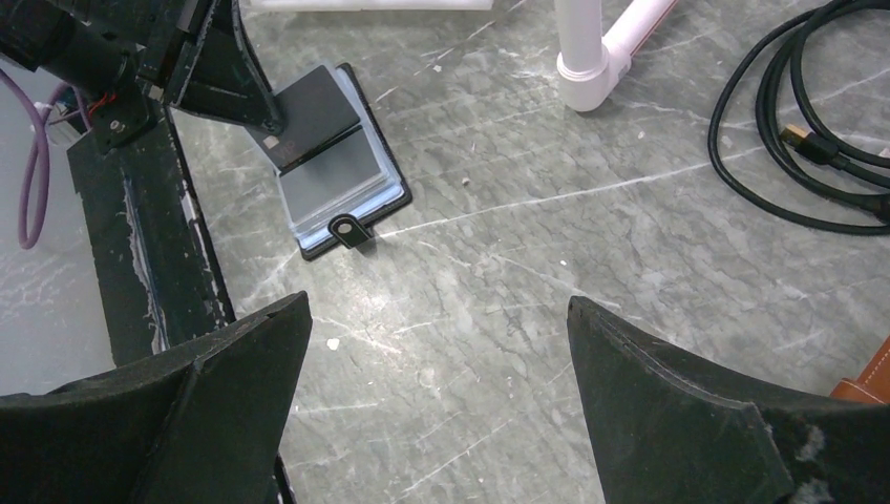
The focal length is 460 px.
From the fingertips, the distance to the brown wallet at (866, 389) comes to 0.24 m.
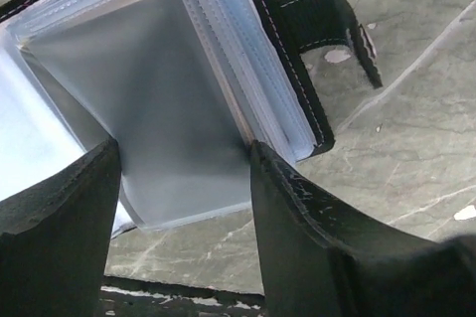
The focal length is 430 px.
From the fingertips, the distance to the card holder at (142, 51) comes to 0.04 m.
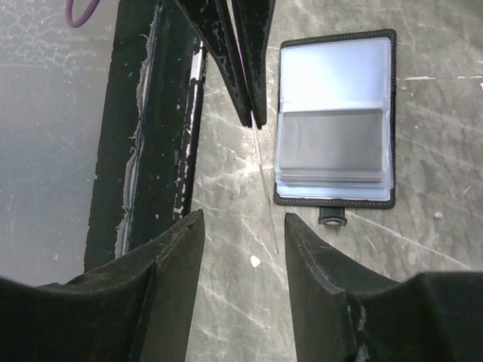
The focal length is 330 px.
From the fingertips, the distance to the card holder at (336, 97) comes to 0.18 m.
